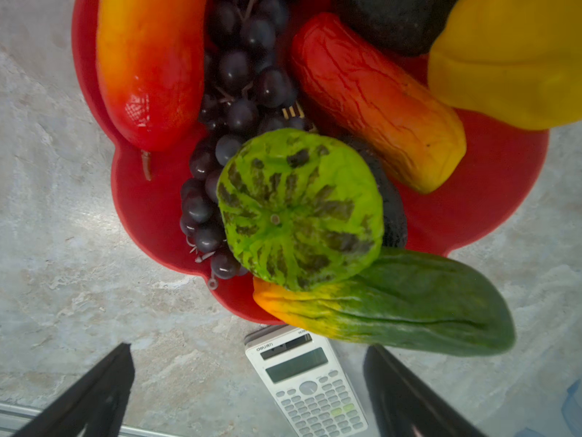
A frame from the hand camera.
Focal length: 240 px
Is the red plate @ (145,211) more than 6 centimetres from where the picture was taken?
Yes.
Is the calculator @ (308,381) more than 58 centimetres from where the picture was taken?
No.
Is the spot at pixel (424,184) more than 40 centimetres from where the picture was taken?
No.
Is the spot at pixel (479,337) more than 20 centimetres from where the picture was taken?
No.
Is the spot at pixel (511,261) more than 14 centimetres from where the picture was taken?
Yes.
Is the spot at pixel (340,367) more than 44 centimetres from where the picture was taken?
No.
